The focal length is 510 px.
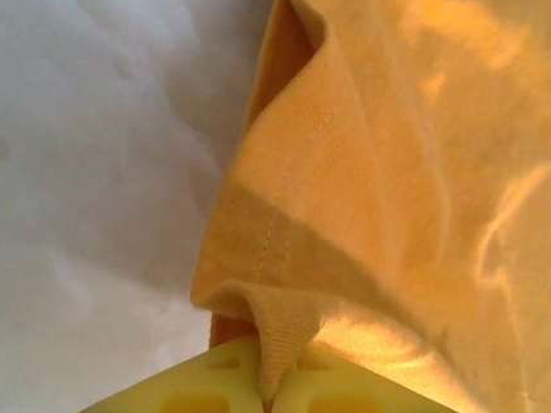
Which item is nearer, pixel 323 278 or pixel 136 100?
pixel 136 100

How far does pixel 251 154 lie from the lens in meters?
0.128

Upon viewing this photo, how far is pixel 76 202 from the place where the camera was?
114 mm

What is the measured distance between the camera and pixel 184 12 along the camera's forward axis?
130 millimetres

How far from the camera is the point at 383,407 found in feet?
0.229

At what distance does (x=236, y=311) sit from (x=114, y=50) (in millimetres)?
69

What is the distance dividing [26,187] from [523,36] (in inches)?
8.94

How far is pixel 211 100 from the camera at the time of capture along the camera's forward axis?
0.453 ft

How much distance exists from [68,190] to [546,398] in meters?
0.328

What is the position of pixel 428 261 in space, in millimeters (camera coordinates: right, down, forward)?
(60, 21, 201)

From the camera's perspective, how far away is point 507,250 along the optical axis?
26.5 centimetres

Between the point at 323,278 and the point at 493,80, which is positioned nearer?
the point at 323,278

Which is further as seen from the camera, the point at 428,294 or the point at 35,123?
the point at 428,294

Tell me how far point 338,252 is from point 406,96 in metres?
0.064

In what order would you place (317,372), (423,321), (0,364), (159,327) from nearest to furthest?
(317,372)
(0,364)
(159,327)
(423,321)

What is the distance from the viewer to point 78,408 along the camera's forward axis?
11.8 centimetres

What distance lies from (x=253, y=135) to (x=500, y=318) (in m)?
0.189

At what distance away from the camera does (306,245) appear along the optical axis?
147 mm

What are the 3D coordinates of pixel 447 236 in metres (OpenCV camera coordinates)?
(0.070, 0.012, 0.208)

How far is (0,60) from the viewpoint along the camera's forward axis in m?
0.101

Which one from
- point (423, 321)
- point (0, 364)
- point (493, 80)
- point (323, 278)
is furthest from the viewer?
point (493, 80)

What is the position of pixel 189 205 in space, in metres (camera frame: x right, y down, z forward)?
(-0.023, 0.000, 0.135)
